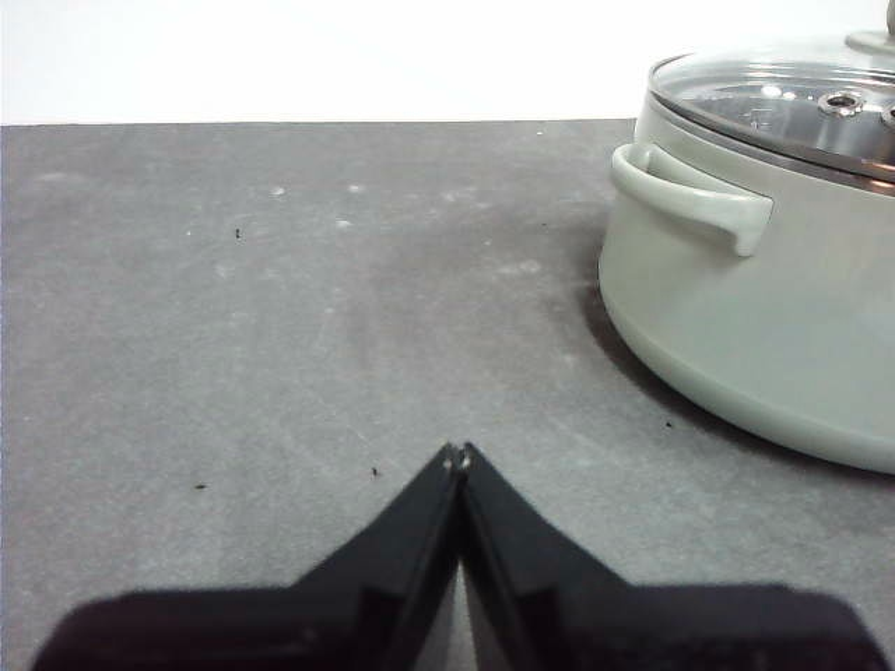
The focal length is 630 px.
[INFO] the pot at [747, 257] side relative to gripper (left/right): Right
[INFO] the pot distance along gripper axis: 0.134 m
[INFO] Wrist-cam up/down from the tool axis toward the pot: Up
